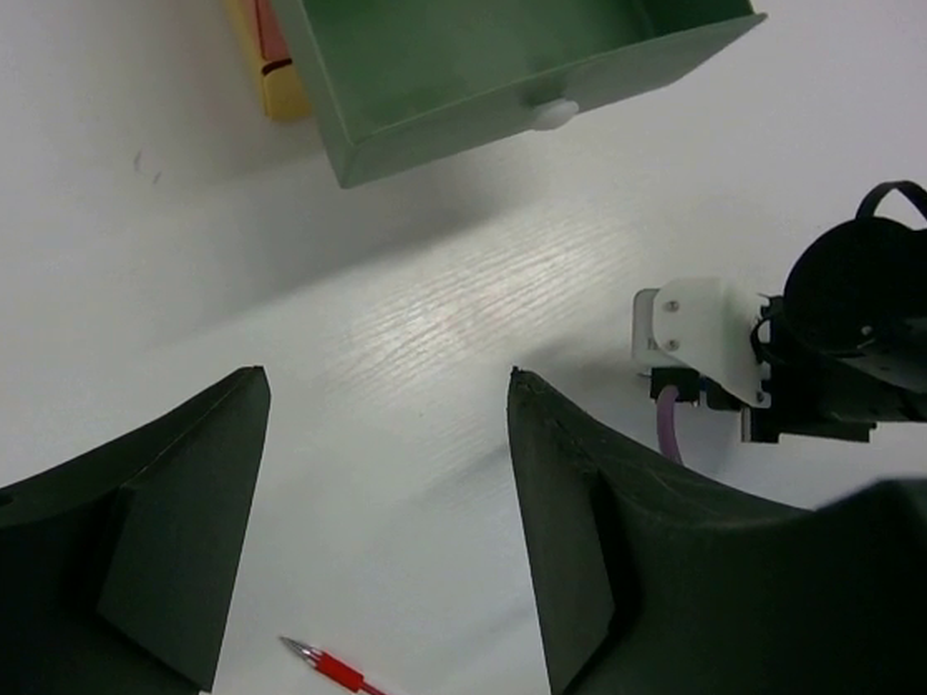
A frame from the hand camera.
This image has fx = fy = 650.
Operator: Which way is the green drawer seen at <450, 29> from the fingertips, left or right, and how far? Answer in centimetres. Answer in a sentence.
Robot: Taken left-right from the claw, the green drawer seen at <450, 29> is located 2.7cm to the right.
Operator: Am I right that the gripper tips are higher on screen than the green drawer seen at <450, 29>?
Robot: No.
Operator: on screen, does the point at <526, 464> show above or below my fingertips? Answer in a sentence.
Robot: The point at <526, 464> appears below the fingertips in the photo.
